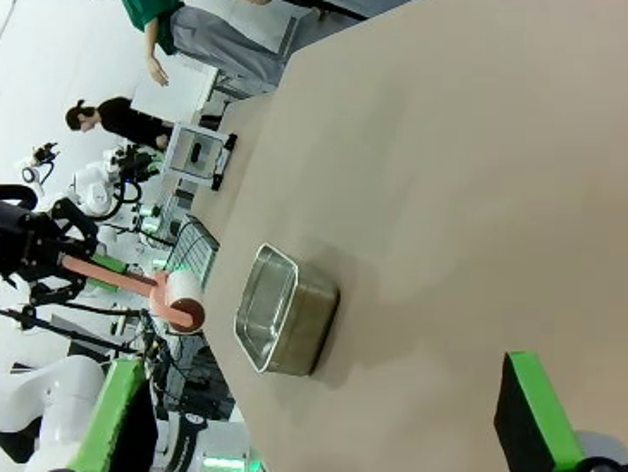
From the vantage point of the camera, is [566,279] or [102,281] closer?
[566,279]

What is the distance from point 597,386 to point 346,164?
0.506m

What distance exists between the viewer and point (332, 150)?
0.851 meters

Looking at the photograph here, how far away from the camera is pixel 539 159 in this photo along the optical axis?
1.425ft

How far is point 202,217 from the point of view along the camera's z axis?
2.715 meters

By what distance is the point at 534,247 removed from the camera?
410mm

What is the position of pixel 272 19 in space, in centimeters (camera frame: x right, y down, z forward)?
(-33.2, -169.0, 470.5)

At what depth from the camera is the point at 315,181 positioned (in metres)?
0.873

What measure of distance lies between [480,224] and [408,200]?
0.132 m

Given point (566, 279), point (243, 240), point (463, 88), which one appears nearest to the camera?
point (566, 279)

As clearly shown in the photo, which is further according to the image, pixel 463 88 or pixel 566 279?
pixel 463 88

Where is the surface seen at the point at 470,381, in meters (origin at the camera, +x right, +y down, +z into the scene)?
(0.111, 0.104, 0.429)

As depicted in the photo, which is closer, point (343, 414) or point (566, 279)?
point (566, 279)

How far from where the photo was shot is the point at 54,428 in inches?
38.13

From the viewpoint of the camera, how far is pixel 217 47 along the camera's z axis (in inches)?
116.35

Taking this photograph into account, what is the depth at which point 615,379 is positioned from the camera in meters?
0.311

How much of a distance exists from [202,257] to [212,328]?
1.215 metres

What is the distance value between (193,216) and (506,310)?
2647mm

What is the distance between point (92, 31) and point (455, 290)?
4742 mm

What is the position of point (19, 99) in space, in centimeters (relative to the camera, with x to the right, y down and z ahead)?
(-230.2, -104.2, 443.1)

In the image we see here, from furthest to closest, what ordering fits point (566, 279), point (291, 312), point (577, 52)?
point (291, 312) > point (577, 52) > point (566, 279)

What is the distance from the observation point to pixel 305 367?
671mm

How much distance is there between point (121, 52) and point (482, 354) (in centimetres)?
475.7
